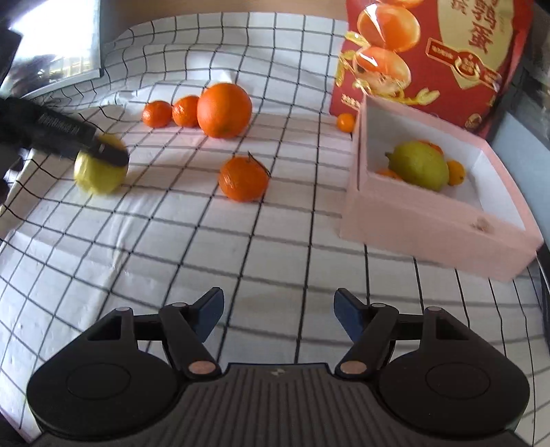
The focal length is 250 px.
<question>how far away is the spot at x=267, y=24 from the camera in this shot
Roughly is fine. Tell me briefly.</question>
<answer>Somewhere near 32 centimeters.</answer>
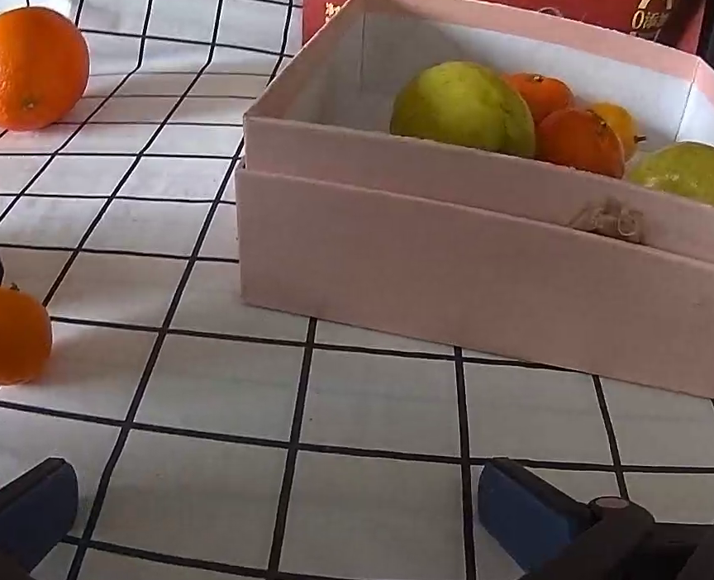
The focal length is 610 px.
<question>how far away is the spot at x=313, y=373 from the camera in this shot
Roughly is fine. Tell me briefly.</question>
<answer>Somewhere near 18 centimeters.</answer>
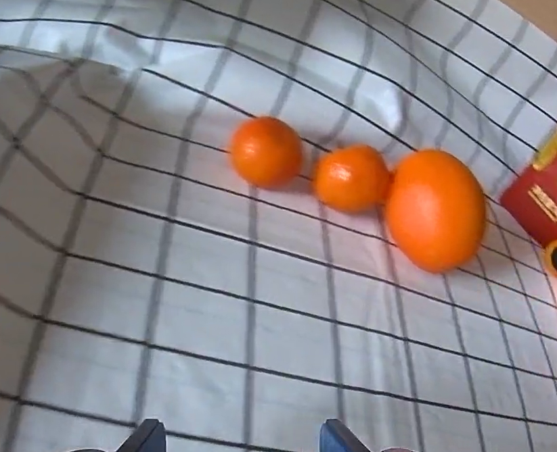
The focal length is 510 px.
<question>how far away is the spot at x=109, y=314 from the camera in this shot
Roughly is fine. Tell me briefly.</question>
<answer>Somewhere near 21 centimeters.</answer>
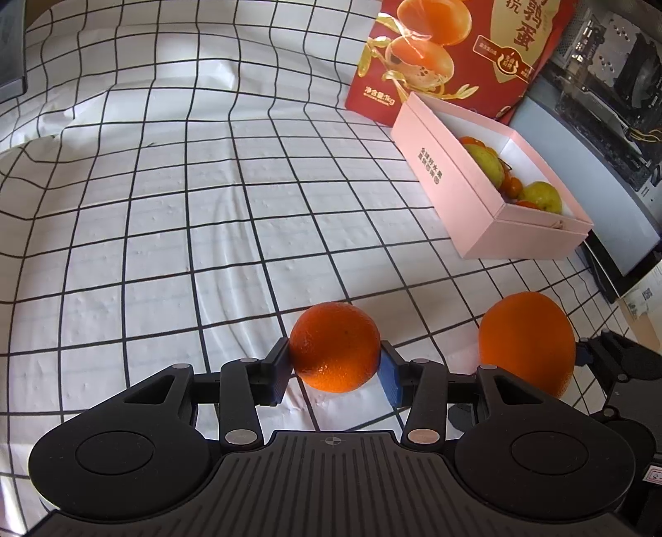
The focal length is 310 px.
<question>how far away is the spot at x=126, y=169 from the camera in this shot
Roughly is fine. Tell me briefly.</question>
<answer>Somewhere near 22 centimeters.</answer>
